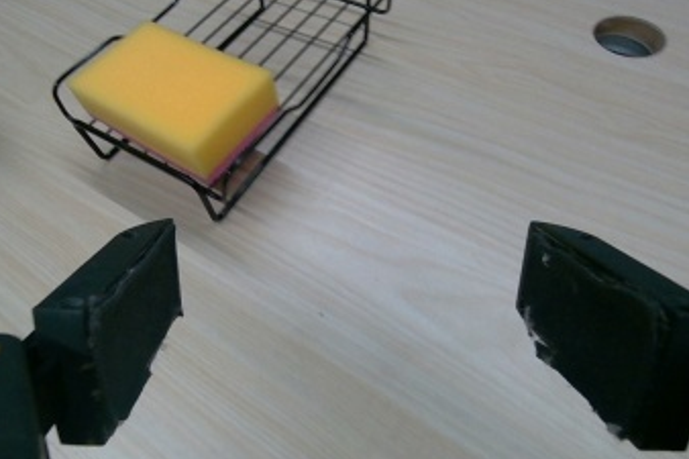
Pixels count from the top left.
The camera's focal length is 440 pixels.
Operator: Would a gripper starting at the right edge of the image have less or more risk of hitting the yellow sponge than one at the left edge?
Robot: less
Operator: Which way should the yellow sponge slide to get closer to the centre of the photo, right or left?
Robot: right
